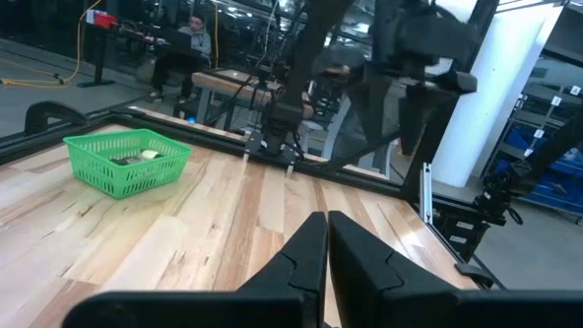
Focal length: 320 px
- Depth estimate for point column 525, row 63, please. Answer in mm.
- That's 3430 mm.
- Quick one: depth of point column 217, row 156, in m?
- Roughly 0.719 m.
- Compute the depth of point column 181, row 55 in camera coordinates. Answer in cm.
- Somewhere near 356.7 cm.
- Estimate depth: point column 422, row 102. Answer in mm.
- Roughly 352 mm from the viewpoint.
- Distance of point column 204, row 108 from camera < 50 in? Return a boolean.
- False
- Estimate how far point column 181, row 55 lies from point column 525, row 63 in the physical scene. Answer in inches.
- It's about 150.7 in.
